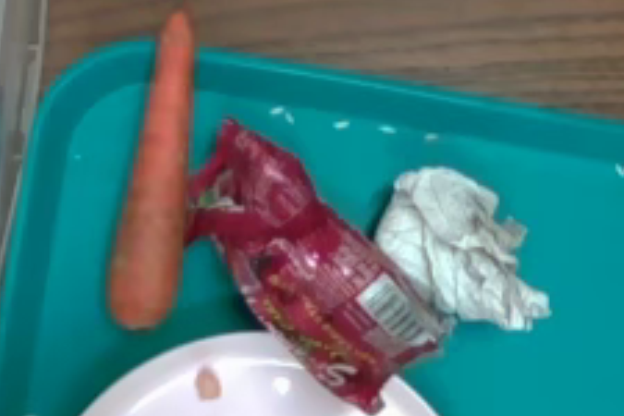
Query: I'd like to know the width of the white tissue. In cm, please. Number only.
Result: 4.2
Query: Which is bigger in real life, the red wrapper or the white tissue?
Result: red wrapper
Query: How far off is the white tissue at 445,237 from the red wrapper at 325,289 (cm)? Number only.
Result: 5.4
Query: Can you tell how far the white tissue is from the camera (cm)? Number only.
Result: 36.4
